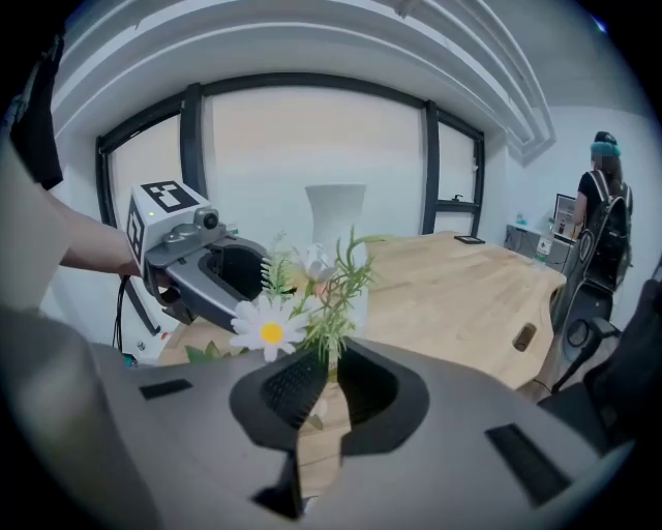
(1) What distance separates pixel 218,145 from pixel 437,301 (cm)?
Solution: Around 126.0 centimetres
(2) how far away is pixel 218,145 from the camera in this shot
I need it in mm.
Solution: Around 667 millimetres
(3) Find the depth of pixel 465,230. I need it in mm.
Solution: Around 1507 millimetres
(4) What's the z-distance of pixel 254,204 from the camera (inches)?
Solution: Around 34.5 inches
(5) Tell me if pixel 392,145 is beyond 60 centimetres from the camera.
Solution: Yes
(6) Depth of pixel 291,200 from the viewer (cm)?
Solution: Around 93.1 centimetres
